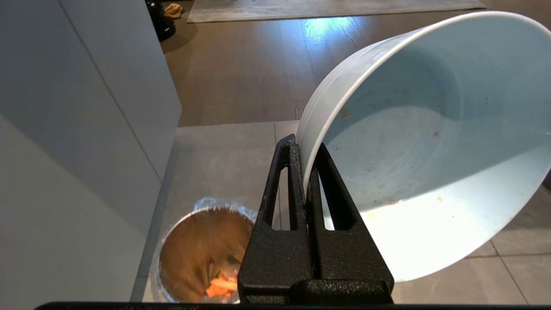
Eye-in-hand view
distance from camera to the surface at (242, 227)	57.0 cm
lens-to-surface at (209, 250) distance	63.4 cm
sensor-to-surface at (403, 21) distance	173.7 cm
